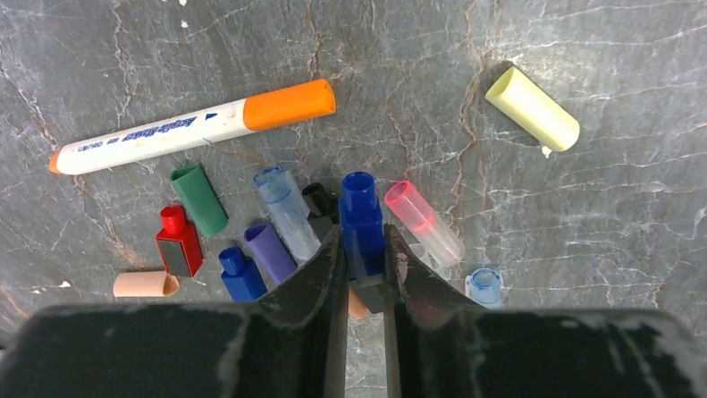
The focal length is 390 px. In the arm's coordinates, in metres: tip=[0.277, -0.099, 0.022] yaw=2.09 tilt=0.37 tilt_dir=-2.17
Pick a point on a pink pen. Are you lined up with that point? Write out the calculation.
Pink pen: pixel (406, 203)
Spot straight below the gripper: (372, 212)
Offset right in the picture ≈ 0.014 m
Offset up in the picture ≈ 0.013 m
Picture right, in the arm's axes = (cos(yaw), sin(yaw)) = (cos(2.09), sin(2.09)) = (-0.496, 0.868)
Picture up, in the arm's axes = (-sin(yaw), cos(yaw)) = (-0.868, -0.496)
Move = offset right × picture right + offset up × picture up = 0.014 × (-0.496, 0.868) + 0.013 × (-0.868, -0.496) = (-0.018, 0.006) m
Target = tip + move = (0.277, -0.099) + (-0.018, 0.006) = (0.259, -0.093) m
Distance to move = √((-0.018)² + 0.006²) = 0.019 m
Lined up (within 0.02 m)? 0.019 < 0.02, so yes
